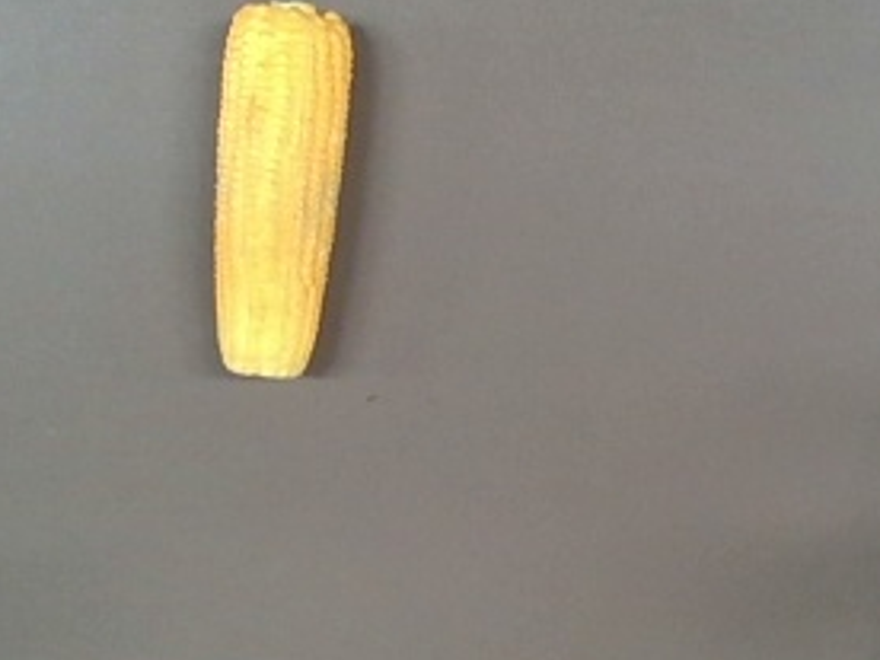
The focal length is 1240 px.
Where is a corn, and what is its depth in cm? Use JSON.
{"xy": [282, 132], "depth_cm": 49.6}
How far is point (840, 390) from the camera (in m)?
0.557
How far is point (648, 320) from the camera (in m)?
0.550
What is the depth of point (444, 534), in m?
0.566
